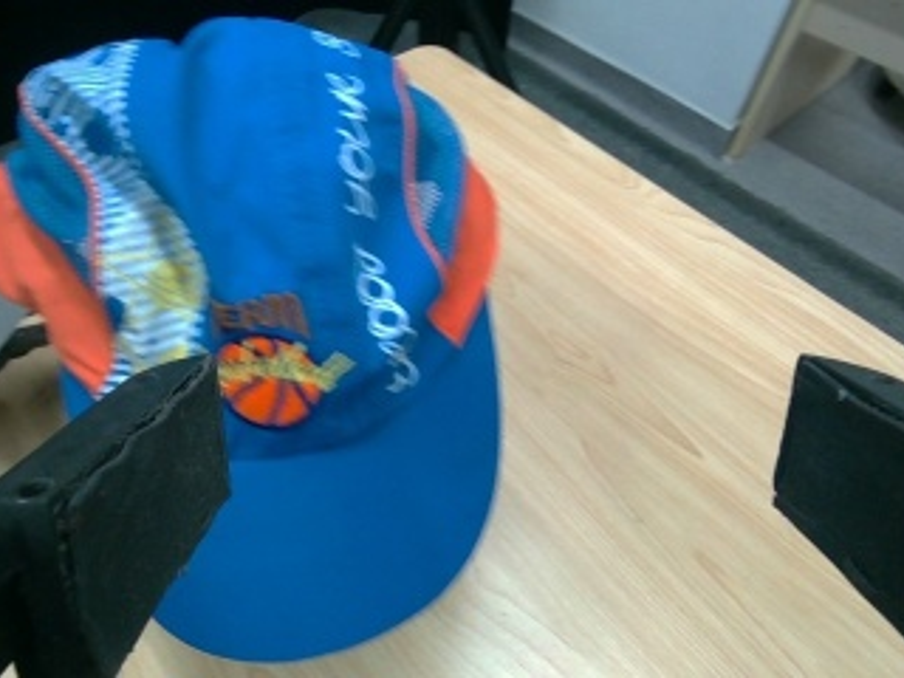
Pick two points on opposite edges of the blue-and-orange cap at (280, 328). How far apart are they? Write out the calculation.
Actual size ~ 20.5 cm
Opposite edges: (120, 43), (432, 597)
Size in the image = sqrt((432 - 120)**2 + (597 - 43)**2) = 636 px
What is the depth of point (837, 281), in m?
1.296
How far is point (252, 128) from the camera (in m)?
0.174
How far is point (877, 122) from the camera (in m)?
1.629
